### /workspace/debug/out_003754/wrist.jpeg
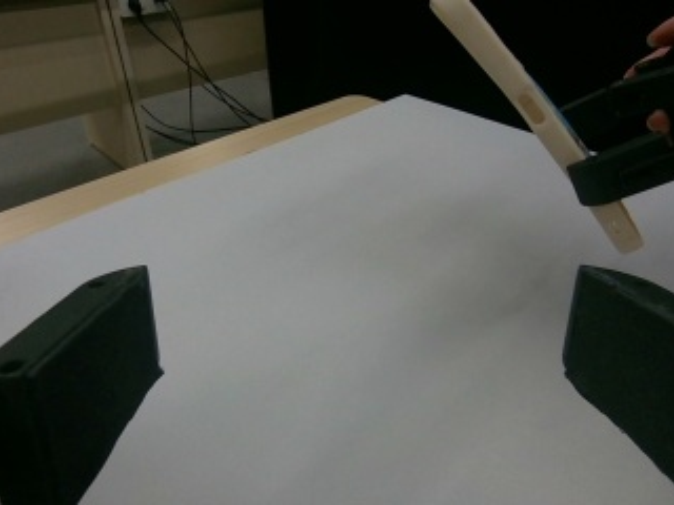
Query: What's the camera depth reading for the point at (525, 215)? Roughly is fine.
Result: ~41 centimeters
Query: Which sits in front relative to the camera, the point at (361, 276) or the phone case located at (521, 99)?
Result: The phone case located at (521, 99)
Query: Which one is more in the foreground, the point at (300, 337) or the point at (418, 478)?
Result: The point at (418, 478)
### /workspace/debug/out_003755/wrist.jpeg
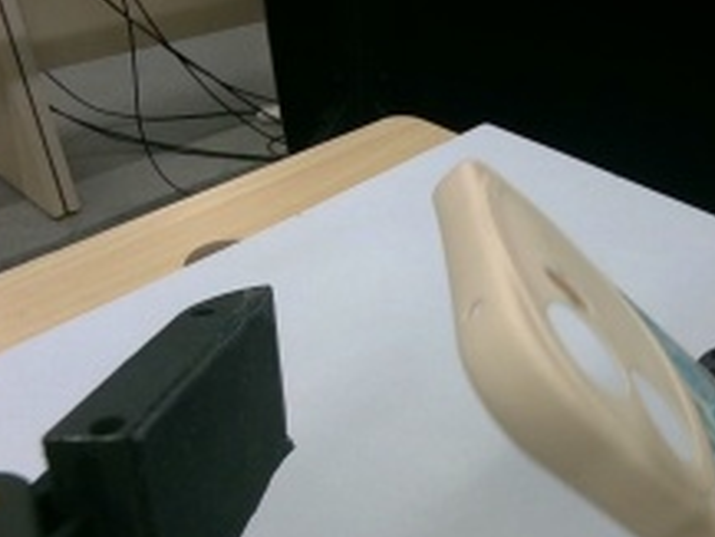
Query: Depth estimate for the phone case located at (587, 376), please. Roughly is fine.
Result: ~10 centimeters
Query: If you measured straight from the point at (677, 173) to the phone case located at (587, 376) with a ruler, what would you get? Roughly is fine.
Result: ~109 centimeters
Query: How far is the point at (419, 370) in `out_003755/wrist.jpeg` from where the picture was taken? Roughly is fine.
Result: ~36 centimeters
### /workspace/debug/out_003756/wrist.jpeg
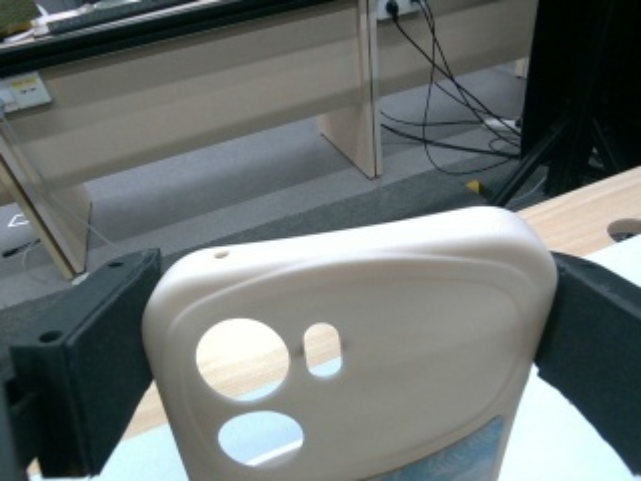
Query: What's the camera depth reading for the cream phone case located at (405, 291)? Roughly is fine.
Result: ~8 centimeters
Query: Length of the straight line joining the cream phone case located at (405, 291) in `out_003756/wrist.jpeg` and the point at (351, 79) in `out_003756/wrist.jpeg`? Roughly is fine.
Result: ~159 centimeters
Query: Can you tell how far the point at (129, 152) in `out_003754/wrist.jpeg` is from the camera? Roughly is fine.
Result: ~174 centimeters
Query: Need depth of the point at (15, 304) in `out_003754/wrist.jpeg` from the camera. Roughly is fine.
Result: ~31 centimeters
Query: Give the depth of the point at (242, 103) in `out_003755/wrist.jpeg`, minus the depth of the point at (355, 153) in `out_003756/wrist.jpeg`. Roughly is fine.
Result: 33 centimeters
